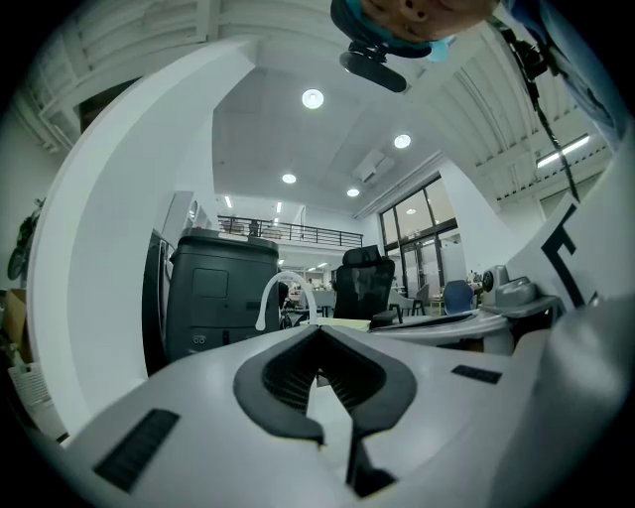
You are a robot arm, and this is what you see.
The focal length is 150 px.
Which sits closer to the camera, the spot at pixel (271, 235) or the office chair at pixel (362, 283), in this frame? the office chair at pixel (362, 283)
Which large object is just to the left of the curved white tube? A dark grey bin-like container
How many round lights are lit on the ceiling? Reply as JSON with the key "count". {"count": 4}
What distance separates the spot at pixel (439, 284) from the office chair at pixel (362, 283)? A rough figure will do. approx. 4.4 m
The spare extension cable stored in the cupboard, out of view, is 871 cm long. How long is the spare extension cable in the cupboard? The spare extension cable is 871 cm long.
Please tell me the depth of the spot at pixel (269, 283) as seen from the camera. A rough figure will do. approx. 0.4 m
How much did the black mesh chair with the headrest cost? I can't tell the chair's price from a photo.
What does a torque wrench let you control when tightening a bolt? It lets you control how much turning force is applied to the bolt.
